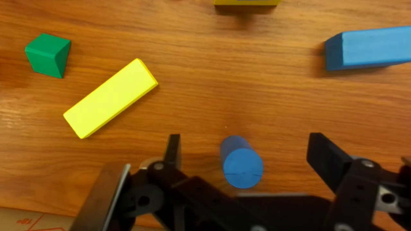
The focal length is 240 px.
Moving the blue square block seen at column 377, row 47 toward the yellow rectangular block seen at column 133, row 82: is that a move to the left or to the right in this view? Left.
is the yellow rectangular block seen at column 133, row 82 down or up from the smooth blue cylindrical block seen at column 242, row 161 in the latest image Up.
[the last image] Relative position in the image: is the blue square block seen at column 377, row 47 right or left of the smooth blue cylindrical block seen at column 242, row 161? Right.
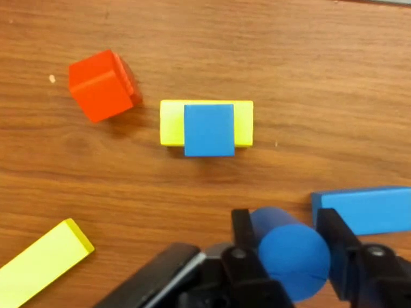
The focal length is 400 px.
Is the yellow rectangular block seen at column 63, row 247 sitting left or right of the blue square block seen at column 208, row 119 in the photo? Left.
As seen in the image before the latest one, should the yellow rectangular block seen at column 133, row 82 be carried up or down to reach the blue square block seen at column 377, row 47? Up.
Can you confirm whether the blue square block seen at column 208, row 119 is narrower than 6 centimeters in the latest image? Yep.
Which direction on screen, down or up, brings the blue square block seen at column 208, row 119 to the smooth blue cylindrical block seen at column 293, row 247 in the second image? Down.
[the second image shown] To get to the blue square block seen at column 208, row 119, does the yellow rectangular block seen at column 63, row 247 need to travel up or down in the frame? Up.
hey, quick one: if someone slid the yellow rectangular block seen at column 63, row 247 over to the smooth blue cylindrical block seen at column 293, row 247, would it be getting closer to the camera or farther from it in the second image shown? Closer.
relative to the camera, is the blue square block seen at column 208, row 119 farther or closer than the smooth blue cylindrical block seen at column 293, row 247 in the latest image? Farther.
